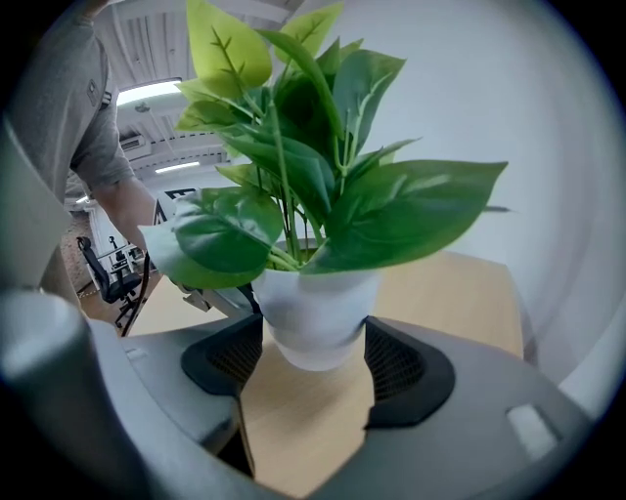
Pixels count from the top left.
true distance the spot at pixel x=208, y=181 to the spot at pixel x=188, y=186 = 0.70 metres
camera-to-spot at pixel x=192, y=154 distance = 3.38 metres
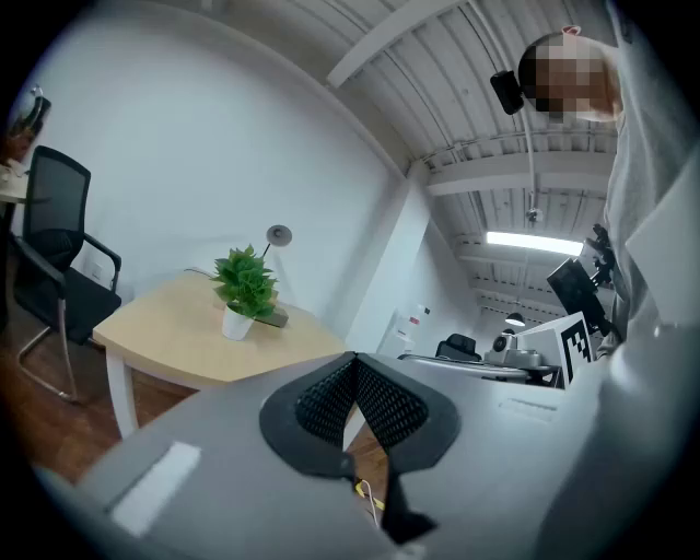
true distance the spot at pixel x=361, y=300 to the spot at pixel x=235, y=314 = 1.15 metres
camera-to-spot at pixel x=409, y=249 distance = 1.74 metres
